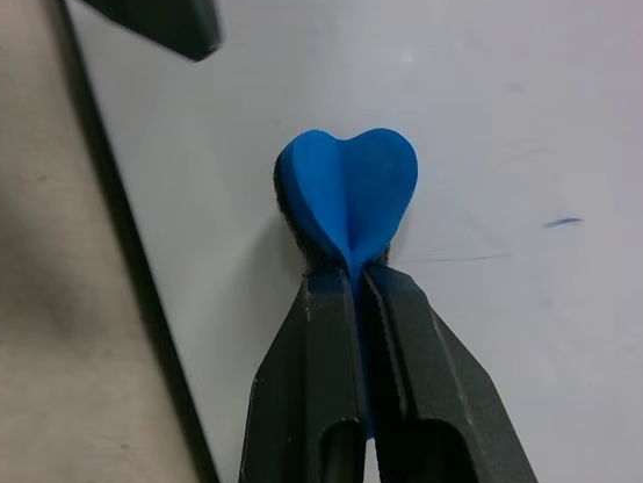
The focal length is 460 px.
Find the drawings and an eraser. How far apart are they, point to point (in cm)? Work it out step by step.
Drawings: at (563, 222), depth ≈ 11.0 cm
Eraser: at (352, 182), depth ≈ 10.8 cm
Difference in the image plane ≈ 5.2 cm
Depth difference = 11.0 - 10.8 = 0.2 cm
Straight-line distance = √(difference in the image plane² + depth difference²) = √(5.2² + 0.2²) = 5.2 cm
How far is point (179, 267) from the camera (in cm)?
12.6
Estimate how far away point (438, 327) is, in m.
0.07
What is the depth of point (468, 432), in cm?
5.9
